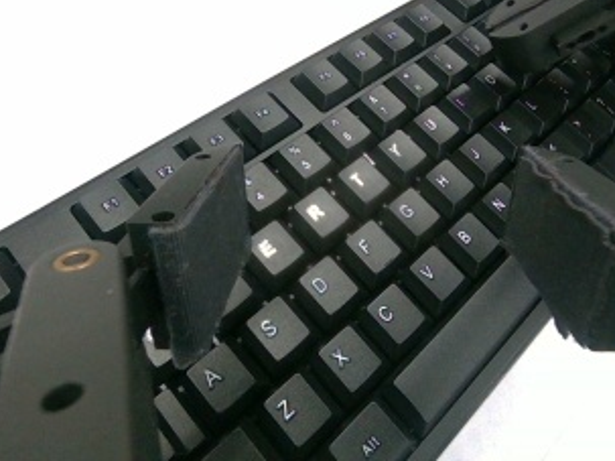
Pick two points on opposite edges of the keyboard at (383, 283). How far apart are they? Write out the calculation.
True size: about 13.0 cm
Edges: (268, 79), (462, 422)
Size in the image = sqrt((462 - 268)^2 + (422 - 79)^2) = 394 px
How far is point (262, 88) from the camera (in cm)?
16.0
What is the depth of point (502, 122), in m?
0.168
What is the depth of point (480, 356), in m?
0.129
